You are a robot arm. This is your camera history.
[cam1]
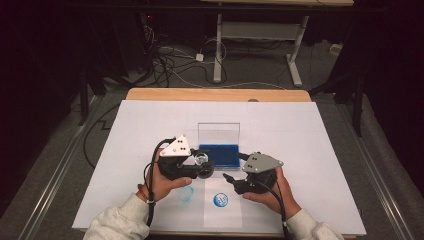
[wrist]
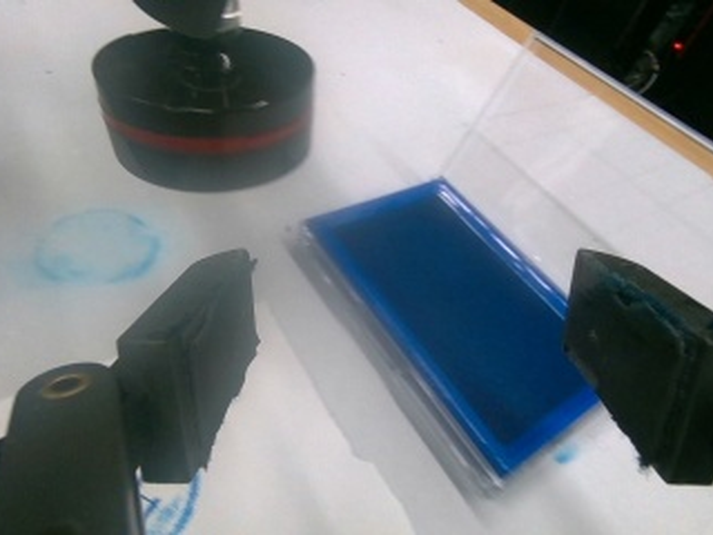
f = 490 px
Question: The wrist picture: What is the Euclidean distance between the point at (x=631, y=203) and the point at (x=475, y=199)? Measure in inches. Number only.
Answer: 4.4

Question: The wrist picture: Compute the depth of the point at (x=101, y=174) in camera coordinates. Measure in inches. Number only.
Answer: 9.5

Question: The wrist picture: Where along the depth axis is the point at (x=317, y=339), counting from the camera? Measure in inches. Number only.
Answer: 7.8

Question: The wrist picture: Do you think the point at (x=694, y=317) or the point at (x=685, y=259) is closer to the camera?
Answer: point at (x=694, y=317)

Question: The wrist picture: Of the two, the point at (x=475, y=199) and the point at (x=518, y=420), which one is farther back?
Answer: point at (x=475, y=199)

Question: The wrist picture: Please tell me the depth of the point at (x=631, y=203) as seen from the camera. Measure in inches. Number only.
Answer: 12.0

